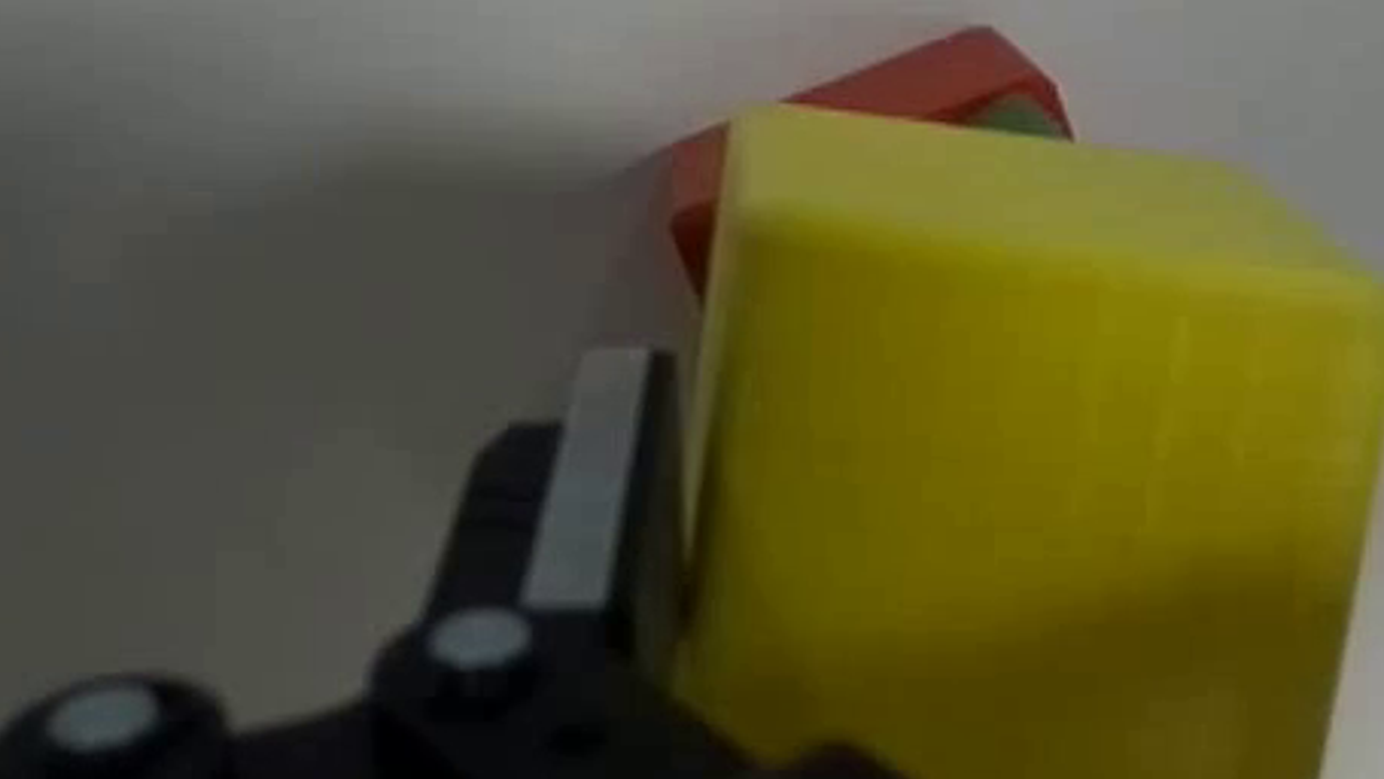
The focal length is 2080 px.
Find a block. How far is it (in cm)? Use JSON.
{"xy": [1044, 348], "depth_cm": 14.6}
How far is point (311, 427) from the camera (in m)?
0.303
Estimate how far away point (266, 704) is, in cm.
31.0
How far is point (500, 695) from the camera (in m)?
0.110
